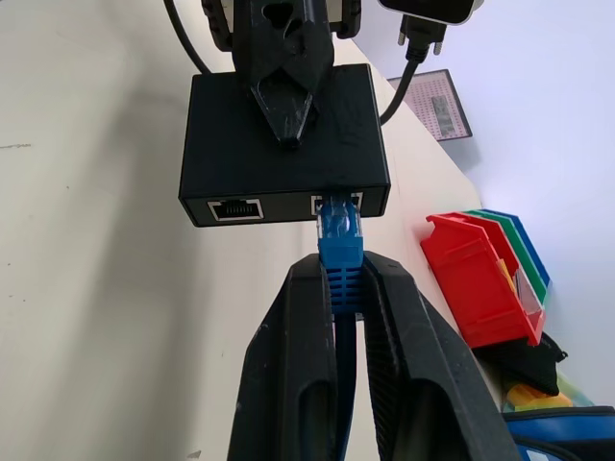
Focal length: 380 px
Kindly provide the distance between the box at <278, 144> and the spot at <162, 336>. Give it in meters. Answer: 0.111
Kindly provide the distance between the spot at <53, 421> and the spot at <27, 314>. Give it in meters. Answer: 0.038
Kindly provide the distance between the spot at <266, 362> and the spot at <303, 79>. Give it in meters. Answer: 0.081
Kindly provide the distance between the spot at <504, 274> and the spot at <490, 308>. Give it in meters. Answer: 0.045
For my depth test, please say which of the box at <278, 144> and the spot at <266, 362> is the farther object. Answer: box at <278, 144>
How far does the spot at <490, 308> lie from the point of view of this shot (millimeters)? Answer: 442
